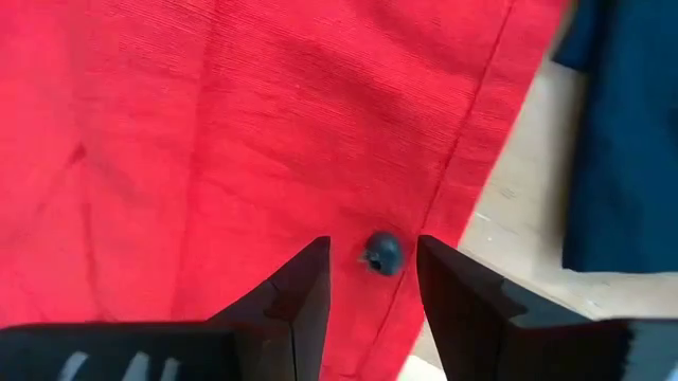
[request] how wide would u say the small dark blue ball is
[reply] 0.015 m
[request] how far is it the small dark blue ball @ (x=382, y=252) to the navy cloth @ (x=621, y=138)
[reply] 0.082 m
